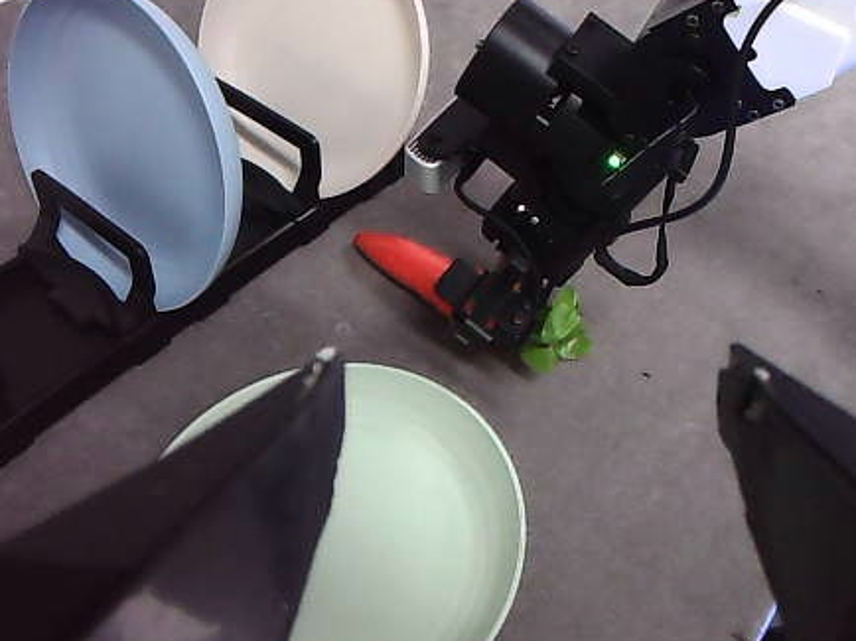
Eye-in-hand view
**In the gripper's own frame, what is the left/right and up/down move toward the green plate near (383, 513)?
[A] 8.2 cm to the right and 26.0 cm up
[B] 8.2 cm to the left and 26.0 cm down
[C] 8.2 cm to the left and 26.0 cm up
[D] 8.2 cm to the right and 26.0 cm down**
B

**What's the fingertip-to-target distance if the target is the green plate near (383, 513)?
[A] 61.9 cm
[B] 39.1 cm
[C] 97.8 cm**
B

